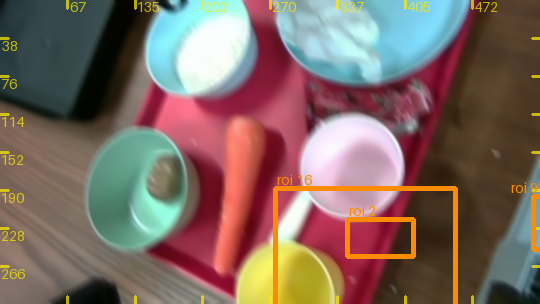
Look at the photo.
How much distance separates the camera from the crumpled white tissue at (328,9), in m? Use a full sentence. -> The depth of the crumpled white tissue at (328,9) is 0.39 m.
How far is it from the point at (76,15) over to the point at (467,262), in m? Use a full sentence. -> The 3D distance between the point at (76,15) and the point at (467,262) comes to 0.54 m.
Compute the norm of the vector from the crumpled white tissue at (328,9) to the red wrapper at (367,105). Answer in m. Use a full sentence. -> The 3D distance between the crumpled white tissue at (328,9) and the red wrapper at (367,105) comes to 0.10 m.
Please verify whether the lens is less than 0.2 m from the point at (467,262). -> No.
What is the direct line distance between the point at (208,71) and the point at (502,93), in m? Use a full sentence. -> The 3D distance between the point at (208,71) and the point at (502,93) comes to 0.29 m.
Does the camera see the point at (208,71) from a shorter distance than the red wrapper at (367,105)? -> No.
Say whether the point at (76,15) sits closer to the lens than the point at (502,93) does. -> No.
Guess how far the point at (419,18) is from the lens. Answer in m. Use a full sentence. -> The point at (419,18) appears at a camera distance of 0.39 m.
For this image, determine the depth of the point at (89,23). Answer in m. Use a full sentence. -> The picture puts the point at (89,23) at a depth of 0.55 m.
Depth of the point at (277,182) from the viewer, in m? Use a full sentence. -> The point at (277,182) has a depth from the camera of 0.42 m.
